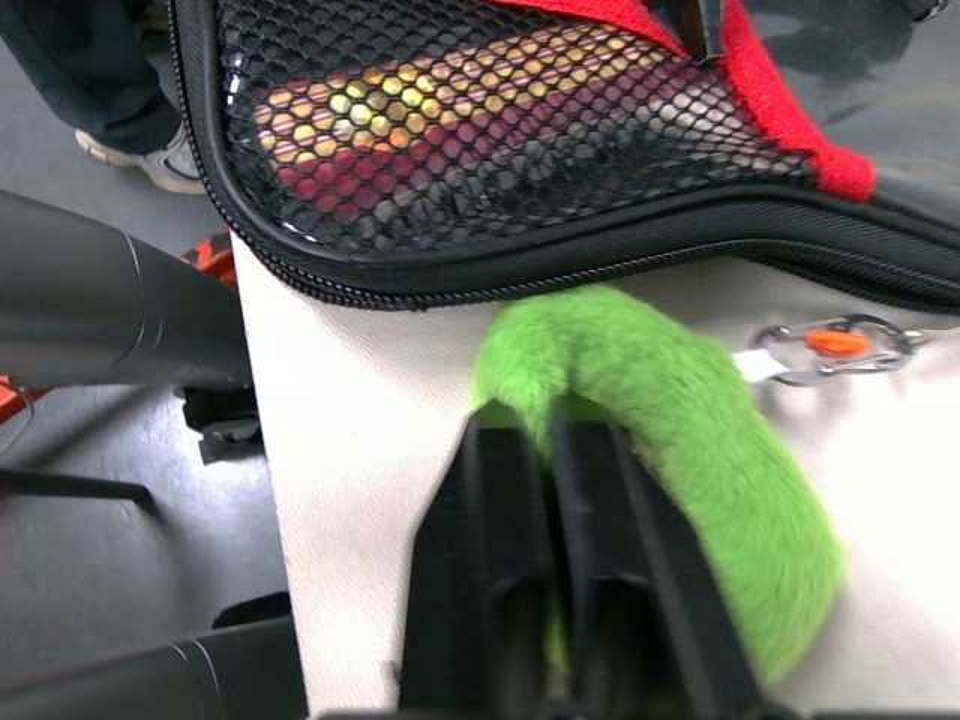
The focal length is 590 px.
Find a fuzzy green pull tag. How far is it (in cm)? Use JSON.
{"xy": [692, 420], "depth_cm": 9.3}
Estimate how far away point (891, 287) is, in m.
0.116
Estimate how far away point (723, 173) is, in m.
0.108
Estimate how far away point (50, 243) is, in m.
0.298
